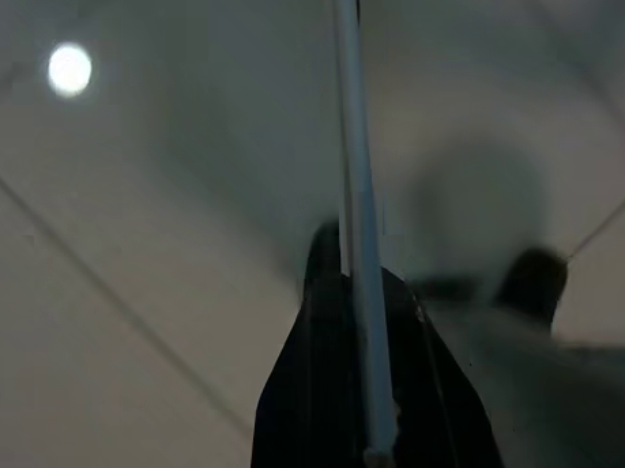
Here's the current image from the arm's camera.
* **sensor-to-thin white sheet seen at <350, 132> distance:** 8.8 cm
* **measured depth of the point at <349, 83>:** 8.7 cm
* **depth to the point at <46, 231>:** 63.2 cm
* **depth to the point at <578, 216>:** 69.2 cm
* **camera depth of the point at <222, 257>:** 65.2 cm
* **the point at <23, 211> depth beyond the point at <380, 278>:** 54.4 cm
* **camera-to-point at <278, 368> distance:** 7.8 cm
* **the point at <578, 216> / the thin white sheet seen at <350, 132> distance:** 68.4 cm
